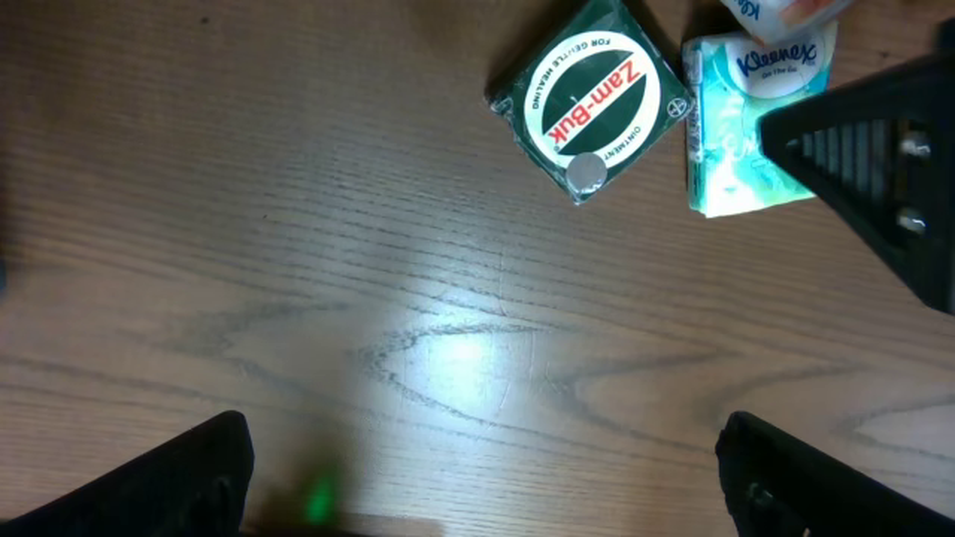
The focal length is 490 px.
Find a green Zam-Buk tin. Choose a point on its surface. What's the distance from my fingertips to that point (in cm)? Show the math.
Where the fingertips would meet: pixel (476, 441), depth ≈ 9.5 cm
Green Zam-Buk tin: pixel (591, 103), depth ≈ 19.7 cm
Forward = object depth − fingertip depth = 19.7 − 9.5 = 10.2 cm
Right of the fingertips ≈ 4.6 cm
Down from the fingertips ≈ -10.1 cm
Straight-line distance = √(forward² + right² + down²) = √(10.2² + 4.6² + (-10.1)²) = 15.1 cm
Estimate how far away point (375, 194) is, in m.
0.236
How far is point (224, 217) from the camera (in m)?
0.238
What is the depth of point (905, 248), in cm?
13.0
